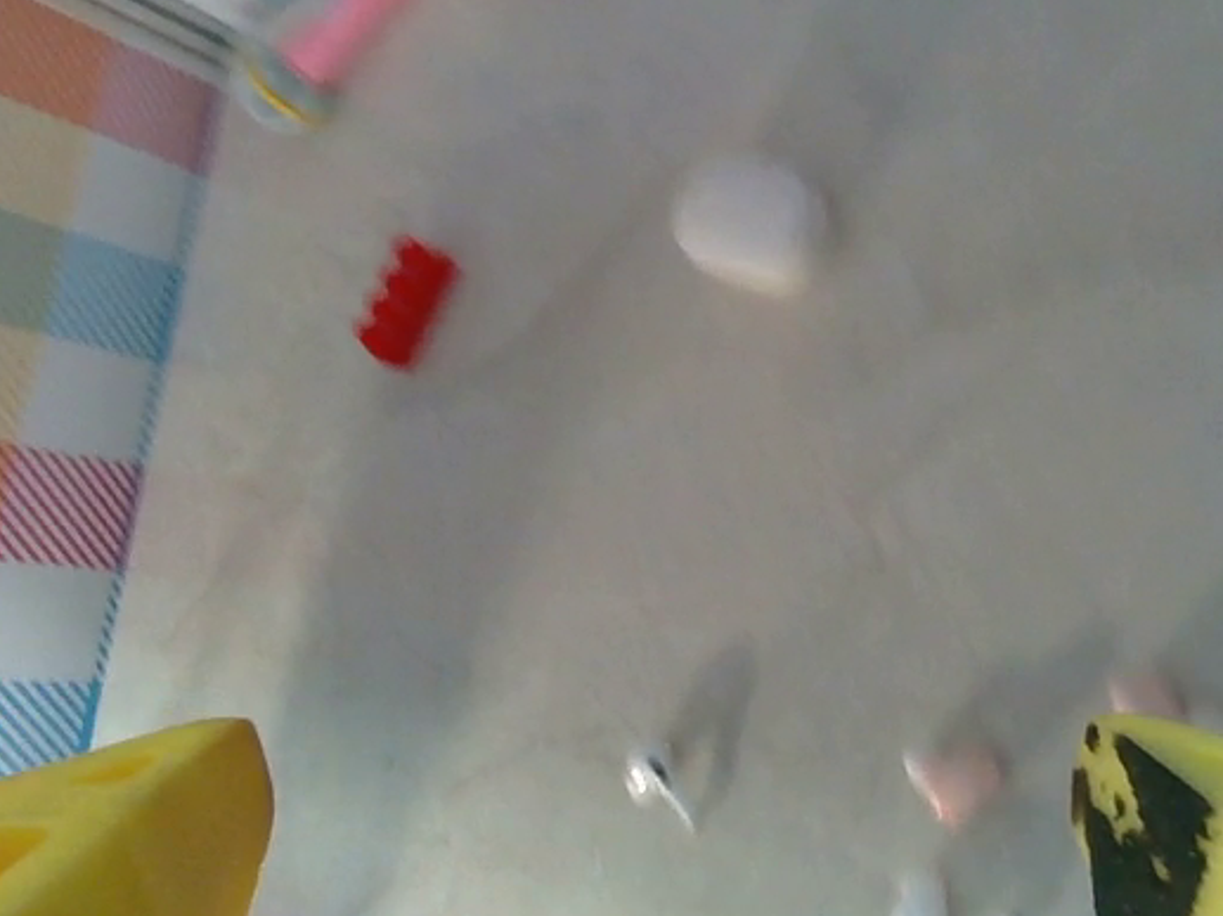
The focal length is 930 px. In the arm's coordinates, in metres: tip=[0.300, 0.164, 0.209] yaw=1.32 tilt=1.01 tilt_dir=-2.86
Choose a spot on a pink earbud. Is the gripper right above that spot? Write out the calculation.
Pink earbud: pixel (954, 779)
Going straight down, the gripper lands at: (1151, 755)
Offset right in the picture ~ -0.053 m
Offset up in the picture ~ -0.006 m
Picture right, in the arm's axes = (cos(yaw), sin(yaw)) = (cos(1.32), sin(1.32)) = (0.248, 0.969)
Picture up, in the arm's axes = (-sin(yaw), cos(yaw)) = (-0.969, 0.248)
Move = offset right * picture right + offset up * picture up = -0.053 * (0.248, 0.969) + (-0.006) * (-0.969, 0.248) = (-0.007, -0.053) m
Target = tip + move = (0.300, 0.164) + (-0.007, -0.053) = (0.293, 0.111) m
Distance to move = sqrt((-0.007)**2 + (-0.053)**2) = 0.053 m
Lined up (within 0.02 m)? 0.053 >= 0.02, so no
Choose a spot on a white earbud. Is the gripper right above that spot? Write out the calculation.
White earbud: pixel (665, 784)
Going straight down, the gripper lands at: (1151, 755)
Offset right in the picture ~ -0.152 m
Offset up in the picture ~ -0.008 m
Picture right, in the arm's axes = (cos(yaw), sin(yaw)) = (cos(1.32), sin(1.32)) = (0.248, 0.969)
Picture up, in the arm's axes = (-sin(yaw), cos(yaw)) = (-0.969, 0.248)
Move = offset right * picture right + offset up * picture up = -0.152 * (0.248, 0.969) + (-0.008) * (-0.969, 0.248) = (-0.030, -0.149) m
Target = tip + move = (0.300, 0.164) + (-0.030, -0.149) = (0.270, 0.015) m
Distance to move = sqrt((-0.030)**2 + (-0.149)**2) = 0.152 m
Lined up (within 0.02 m)? 0.152 >= 0.02, so no
